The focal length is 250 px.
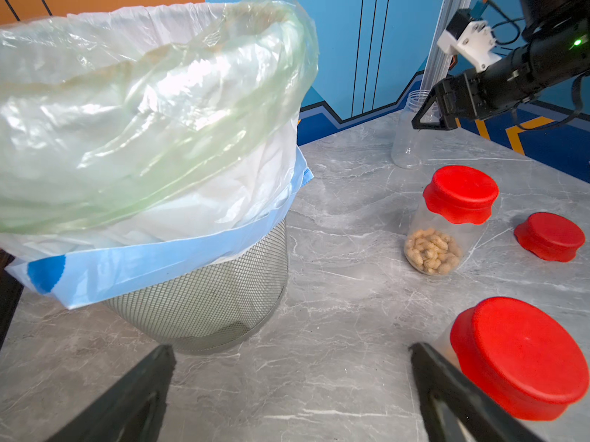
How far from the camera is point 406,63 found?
67.8 centimetres

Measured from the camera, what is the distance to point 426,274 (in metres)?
0.354

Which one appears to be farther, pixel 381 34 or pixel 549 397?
pixel 381 34

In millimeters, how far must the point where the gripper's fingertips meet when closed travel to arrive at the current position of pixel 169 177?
89

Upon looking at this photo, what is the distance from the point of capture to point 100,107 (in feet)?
0.271

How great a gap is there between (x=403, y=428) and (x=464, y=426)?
0.745 ft

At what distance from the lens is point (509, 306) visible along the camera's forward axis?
186mm

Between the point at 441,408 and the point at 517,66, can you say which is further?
the point at 517,66

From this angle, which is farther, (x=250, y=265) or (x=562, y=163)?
(x=562, y=163)

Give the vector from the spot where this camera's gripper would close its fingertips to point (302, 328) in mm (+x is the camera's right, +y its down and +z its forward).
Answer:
(9, 78, 218)

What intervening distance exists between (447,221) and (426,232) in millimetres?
37

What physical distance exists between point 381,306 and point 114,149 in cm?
32.4

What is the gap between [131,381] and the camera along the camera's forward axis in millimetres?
73

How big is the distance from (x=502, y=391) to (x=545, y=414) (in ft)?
0.079

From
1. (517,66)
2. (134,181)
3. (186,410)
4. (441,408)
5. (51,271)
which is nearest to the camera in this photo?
(441,408)

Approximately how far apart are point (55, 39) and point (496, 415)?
0.378 m

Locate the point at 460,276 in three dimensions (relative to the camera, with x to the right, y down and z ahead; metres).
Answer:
(0.232, 0.073, 0.350)

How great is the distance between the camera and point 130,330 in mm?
326

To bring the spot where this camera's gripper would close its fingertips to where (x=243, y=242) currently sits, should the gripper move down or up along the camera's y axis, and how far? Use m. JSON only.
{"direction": "up", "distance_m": 0.035}

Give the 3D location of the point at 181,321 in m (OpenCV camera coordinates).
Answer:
(-0.104, 0.085, 0.227)

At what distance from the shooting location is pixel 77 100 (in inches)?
3.17

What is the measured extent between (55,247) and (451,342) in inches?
10.49

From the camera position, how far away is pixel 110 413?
6.3 cm

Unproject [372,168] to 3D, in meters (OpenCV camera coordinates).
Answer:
(0.167, -0.107, 0.534)

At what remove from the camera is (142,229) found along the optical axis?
0.127m

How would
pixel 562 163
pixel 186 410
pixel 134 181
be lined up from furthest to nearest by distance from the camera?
pixel 562 163 > pixel 186 410 > pixel 134 181

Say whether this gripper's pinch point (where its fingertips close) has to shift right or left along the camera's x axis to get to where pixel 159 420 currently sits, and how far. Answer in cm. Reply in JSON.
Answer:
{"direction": "left", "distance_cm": 4.5}
